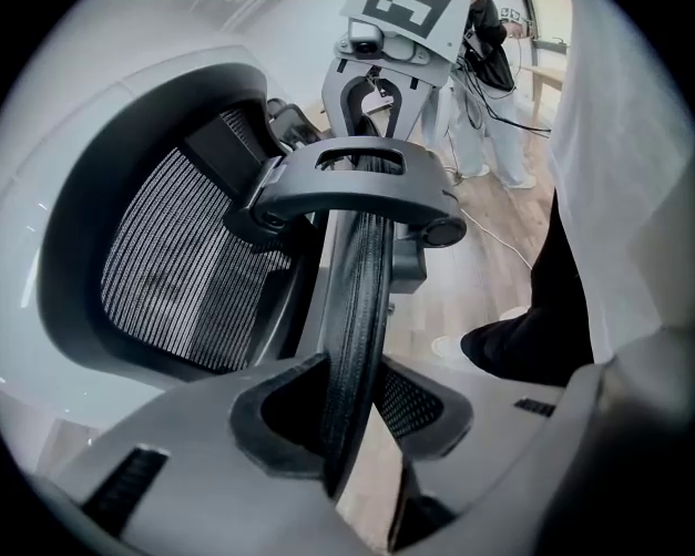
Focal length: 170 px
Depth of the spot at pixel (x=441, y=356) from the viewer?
66 cm
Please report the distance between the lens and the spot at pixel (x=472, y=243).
78 cm
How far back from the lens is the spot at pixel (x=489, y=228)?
75 cm
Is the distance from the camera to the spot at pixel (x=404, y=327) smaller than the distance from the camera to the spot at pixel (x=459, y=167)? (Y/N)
Y
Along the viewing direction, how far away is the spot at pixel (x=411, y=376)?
7 cm
